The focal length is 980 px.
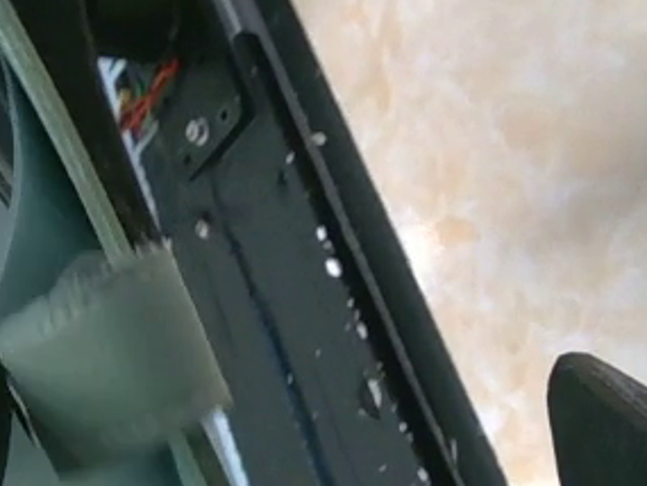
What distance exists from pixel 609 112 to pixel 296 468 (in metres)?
0.236

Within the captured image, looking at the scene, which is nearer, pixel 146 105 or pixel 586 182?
pixel 586 182

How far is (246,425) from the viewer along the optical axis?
519 millimetres

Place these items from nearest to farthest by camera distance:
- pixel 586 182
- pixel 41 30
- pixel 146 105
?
pixel 41 30 < pixel 586 182 < pixel 146 105

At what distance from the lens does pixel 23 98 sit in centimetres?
14.4

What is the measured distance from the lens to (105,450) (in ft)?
0.387

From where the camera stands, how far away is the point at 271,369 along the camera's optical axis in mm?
505

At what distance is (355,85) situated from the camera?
0.467 m

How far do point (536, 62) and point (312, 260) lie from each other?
0.156m

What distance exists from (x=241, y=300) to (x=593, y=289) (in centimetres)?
21.1

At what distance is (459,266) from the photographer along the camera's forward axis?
0.420 metres

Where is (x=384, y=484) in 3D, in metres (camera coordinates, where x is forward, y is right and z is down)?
(0.453, 0.028, 0.111)

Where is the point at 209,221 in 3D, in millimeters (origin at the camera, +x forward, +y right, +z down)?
(542, -63, -12)

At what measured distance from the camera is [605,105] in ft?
1.203

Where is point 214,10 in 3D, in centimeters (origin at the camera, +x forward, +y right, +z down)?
(53.8, -6.0, -12.8)

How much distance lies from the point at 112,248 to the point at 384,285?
320 millimetres

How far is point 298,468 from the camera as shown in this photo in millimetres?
488

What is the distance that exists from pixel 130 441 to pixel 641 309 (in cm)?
27.7

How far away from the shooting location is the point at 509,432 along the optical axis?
0.401 metres

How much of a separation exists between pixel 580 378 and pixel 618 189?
0.239 metres

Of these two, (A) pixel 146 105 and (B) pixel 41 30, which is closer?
(B) pixel 41 30

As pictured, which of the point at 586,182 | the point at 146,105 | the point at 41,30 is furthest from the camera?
the point at 146,105
